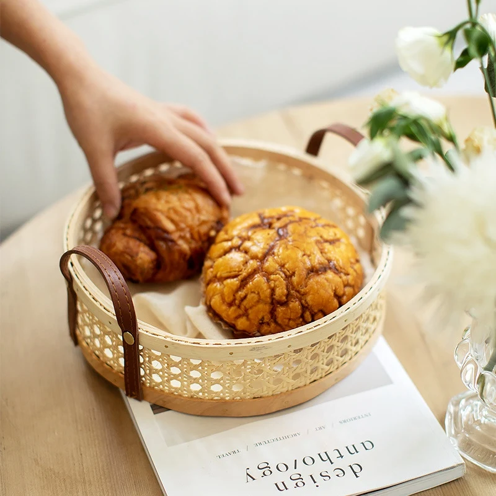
Query: In the real world, how wide is the croissant @ (163, 228) (mm)?
Result: roughly 90 mm
Query: Determine the physical width of the round tray basket @ (224, 359). In mm, please.
Result: roughly 228 mm
Query: Which is at less depth: the basket wooden rim @ (230, 345) or the croissant @ (163, 228)?
Result: the basket wooden rim
Query: What length does the basket wooden rim @ (230, 345) have (mm)?
Result: roughly 218 mm
